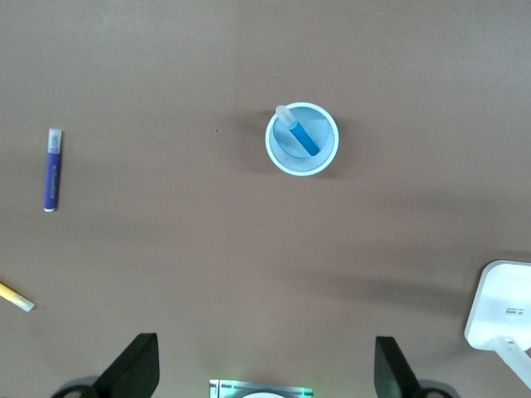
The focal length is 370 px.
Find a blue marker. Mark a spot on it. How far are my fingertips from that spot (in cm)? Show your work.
Where the fingertips would meet: pixel (270, 345), depth ≈ 16.4 cm
Blue marker: pixel (54, 157), depth ≈ 55.0 cm
Ahead = object depth − fingertip depth = 55.0 − 16.4 = 38.6 cm
Right of the fingertips ≈ -35.0 cm
Down from the fingertips ≈ -14.0 cm
Distance = √(ahead² + right² + down²) = √(38.6² + (-35.0)² + (-14.0)²) = 54.0 cm
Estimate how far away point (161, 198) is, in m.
0.577
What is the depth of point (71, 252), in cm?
60.9
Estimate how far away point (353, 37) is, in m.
0.502
